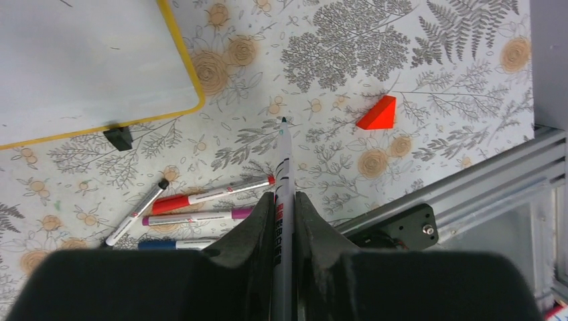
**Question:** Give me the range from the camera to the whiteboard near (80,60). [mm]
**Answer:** About 197 mm.

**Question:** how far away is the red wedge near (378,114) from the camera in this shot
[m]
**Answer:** Approximately 0.318 m.

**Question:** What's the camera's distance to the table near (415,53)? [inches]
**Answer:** Looks like 12.8 in.

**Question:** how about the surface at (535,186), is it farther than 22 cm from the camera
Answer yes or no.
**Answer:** Yes.

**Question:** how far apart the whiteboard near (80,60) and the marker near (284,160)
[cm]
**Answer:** Best guess: 16.2 cm.

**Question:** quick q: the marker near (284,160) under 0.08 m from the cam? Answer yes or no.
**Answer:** No.

